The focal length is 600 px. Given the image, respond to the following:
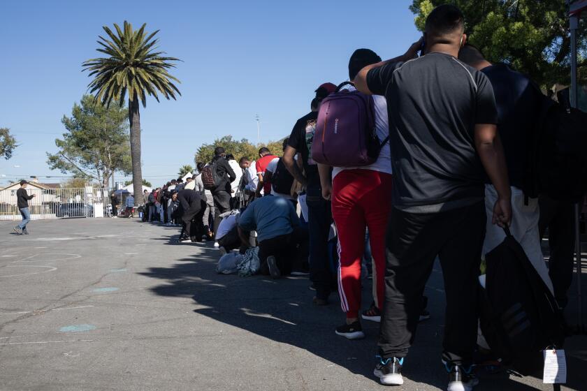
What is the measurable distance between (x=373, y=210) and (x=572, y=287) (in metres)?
3.32

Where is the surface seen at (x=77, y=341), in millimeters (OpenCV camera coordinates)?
(-1632, 1103, 4535)

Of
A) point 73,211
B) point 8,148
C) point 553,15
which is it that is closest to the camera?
point 553,15

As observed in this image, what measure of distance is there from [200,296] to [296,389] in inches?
128

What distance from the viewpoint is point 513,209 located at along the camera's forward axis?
332 centimetres

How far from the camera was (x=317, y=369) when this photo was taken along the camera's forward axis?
12.2 feet

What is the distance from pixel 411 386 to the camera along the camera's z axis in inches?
132

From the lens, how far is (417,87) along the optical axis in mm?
3207

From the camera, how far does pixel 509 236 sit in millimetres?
3135

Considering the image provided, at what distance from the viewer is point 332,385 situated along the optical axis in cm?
339

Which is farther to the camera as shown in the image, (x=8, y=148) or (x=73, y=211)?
(x=8, y=148)

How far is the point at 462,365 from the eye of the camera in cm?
322

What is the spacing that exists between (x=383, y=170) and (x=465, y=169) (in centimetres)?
108

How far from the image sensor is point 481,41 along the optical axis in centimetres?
1948

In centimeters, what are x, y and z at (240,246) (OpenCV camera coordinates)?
(-85, 81, 952)

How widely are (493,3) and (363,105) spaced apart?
716 inches

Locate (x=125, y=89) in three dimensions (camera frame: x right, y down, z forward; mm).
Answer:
(-12675, -8037, 45188)

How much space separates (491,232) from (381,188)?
3.41 feet

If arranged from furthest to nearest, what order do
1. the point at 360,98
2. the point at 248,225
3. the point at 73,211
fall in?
1. the point at 73,211
2. the point at 248,225
3. the point at 360,98

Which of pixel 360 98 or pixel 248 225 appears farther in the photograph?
pixel 248 225

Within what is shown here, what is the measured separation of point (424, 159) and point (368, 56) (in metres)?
1.54

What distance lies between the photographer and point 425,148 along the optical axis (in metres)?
3.20

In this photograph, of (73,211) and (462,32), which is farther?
(73,211)
